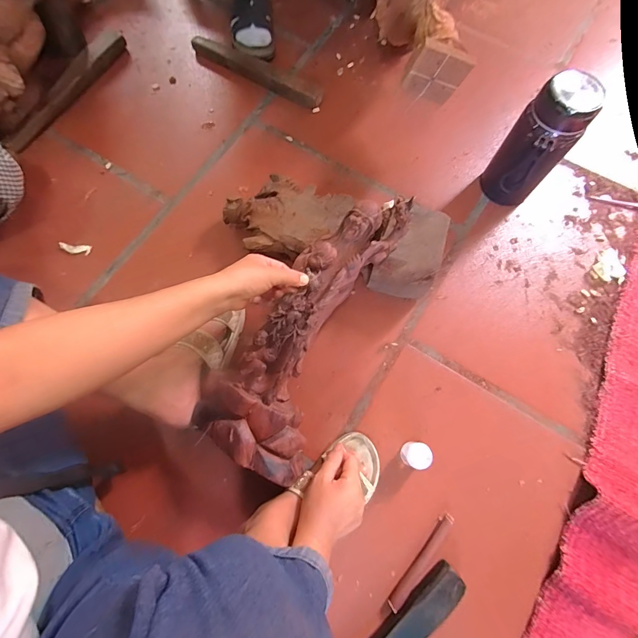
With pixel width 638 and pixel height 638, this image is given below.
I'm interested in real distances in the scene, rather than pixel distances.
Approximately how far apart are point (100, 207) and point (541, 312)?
2.799 ft

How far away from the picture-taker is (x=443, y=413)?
56.9 centimetres

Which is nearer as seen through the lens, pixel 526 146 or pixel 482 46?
pixel 526 146

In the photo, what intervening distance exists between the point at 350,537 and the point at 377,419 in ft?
0.58

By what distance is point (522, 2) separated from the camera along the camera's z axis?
32.92 inches

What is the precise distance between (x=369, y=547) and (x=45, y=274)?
73.3 centimetres

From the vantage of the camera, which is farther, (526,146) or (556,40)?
(556,40)

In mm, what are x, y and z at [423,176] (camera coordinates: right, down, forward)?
(216, -295, 714)

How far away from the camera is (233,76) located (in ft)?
2.56

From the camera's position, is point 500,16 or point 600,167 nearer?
point 600,167

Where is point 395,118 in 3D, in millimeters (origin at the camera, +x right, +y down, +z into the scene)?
(162, -426, 735)

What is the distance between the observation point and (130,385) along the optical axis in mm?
450

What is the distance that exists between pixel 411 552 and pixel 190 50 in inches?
43.05

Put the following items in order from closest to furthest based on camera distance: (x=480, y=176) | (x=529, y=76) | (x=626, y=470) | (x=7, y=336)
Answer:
1. (x=7, y=336)
2. (x=626, y=470)
3. (x=480, y=176)
4. (x=529, y=76)

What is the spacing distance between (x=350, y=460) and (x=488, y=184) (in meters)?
0.56

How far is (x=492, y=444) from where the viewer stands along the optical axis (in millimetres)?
552

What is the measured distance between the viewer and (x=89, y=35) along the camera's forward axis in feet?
2.57

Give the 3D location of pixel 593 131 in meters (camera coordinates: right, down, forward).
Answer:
(0.570, -0.389, 0.717)

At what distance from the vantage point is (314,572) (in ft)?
0.86

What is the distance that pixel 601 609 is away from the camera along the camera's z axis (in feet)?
1.54

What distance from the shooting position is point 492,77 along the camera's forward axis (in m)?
0.76

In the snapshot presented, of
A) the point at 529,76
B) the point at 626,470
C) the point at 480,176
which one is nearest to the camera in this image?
the point at 626,470

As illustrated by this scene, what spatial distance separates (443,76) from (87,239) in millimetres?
687
